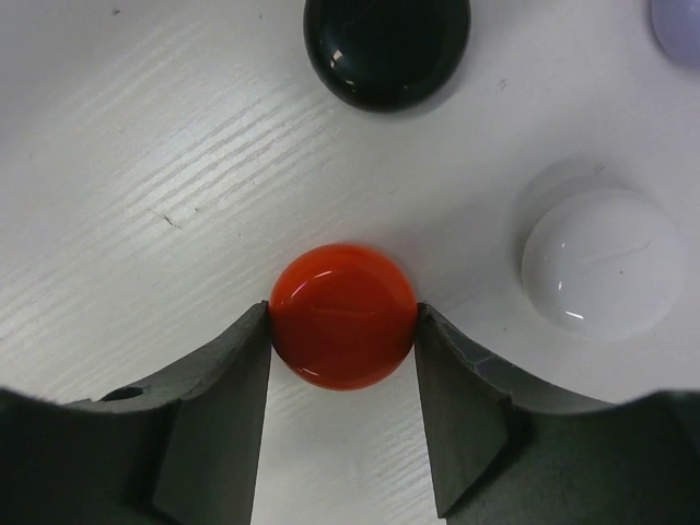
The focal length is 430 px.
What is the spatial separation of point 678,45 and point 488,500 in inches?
5.53

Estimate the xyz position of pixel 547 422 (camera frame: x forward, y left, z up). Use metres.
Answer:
(0.052, -0.024, -0.019)

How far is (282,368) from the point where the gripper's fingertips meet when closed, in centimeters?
3.1

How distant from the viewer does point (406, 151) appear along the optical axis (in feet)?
0.462

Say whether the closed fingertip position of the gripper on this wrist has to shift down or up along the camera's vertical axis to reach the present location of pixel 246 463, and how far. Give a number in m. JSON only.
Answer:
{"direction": "down", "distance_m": 0.033}

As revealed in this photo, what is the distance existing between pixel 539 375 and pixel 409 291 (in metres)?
0.063

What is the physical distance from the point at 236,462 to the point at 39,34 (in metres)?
0.146

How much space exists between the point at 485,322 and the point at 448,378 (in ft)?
0.187

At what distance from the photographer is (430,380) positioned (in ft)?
0.399

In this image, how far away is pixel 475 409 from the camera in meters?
0.080

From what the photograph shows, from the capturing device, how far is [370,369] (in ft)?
0.438

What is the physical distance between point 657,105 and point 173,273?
172 mm

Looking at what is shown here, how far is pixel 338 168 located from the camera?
0.142 meters

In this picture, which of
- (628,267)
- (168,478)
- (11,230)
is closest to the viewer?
(168,478)

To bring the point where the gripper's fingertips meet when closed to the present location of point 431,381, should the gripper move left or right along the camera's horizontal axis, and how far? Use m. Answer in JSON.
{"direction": "right", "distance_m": 0.025}

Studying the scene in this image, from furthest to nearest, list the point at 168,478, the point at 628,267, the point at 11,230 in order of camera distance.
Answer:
the point at 11,230 → the point at 628,267 → the point at 168,478

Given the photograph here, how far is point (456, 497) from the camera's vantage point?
0.306 ft

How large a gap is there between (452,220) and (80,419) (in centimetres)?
12.3

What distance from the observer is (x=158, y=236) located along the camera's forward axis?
147 mm

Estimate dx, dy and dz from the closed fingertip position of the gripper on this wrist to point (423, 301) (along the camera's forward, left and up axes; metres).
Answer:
(0.000, -0.028, 0.004)

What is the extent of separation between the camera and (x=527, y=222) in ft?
0.474

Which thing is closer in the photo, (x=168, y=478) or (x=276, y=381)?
(x=168, y=478)

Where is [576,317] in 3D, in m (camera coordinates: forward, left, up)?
(0.132, -0.071, -0.017)

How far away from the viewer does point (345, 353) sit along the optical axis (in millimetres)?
132

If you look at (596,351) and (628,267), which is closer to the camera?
(628,267)

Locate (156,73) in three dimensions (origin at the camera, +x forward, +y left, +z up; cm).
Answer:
(13.8, 6.3, 6.2)

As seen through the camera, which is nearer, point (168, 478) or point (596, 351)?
point (168, 478)
